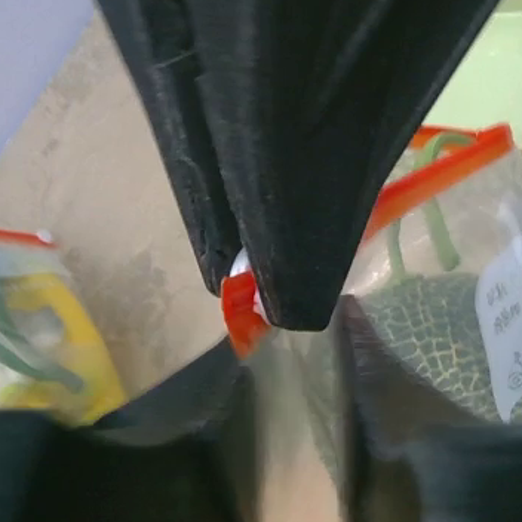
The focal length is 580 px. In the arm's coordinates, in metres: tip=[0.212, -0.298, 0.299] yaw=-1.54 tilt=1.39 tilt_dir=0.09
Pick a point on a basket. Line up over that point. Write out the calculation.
Basket: at (519, 76)
Going straight down, the gripper lands at: (306, 308)
Error right in the image ≈ 0.091 m
Error up in the image ≈ 0.303 m
Image right, in the arm's axes = (cos(yaw), sin(yaw)) = (cos(-1.54), sin(-1.54)) = (0.031, -1.000)
Image up, in the arm's axes = (-sin(yaw), cos(yaw)) = (1.000, 0.031)
Move = error right × image right + error up × image up = 0.091 × (0.031, -1.000) + 0.303 × (1.000, 0.031) = (0.306, -0.082) m
New position = tip + move = (0.212, -0.298) + (0.306, -0.082) = (0.518, -0.380) m
Length of the move = √(0.306² + (-0.082)²) = 0.317 m
Already lined up (within 0.02 m)? 0.317 ≥ 0.02, so no
